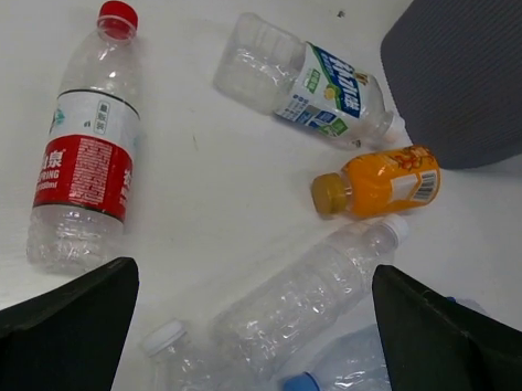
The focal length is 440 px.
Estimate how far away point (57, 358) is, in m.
0.10
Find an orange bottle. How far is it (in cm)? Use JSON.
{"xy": [396, 179], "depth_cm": 40.2}
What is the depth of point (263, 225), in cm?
40.5
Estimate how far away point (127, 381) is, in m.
0.33
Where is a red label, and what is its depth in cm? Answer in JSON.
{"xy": [87, 172], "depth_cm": 29.7}
